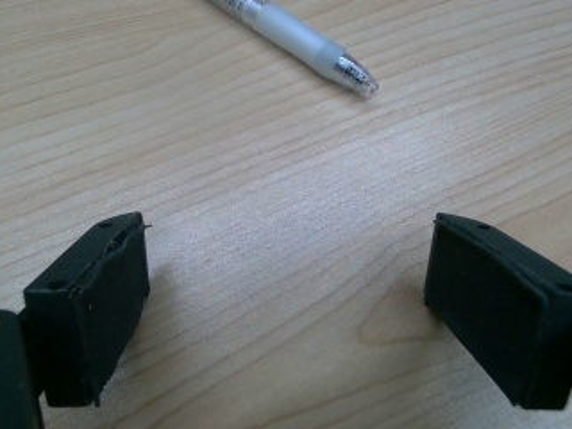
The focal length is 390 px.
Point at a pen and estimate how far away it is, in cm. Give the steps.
Position in the image: (326, 65)
Endpoints: (290, 52), (307, 27)
Size in pixels = √((307 - 290)² + (52 - 27)²) = 30 px
Actual size ≈ 1.1 cm
Distance from the camera = focal length · actual size / size in pixels = 390 · 1.1 / 30 = 14.3 cm
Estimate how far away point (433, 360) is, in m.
0.096
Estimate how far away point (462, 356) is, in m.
0.097
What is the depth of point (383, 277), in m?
0.106
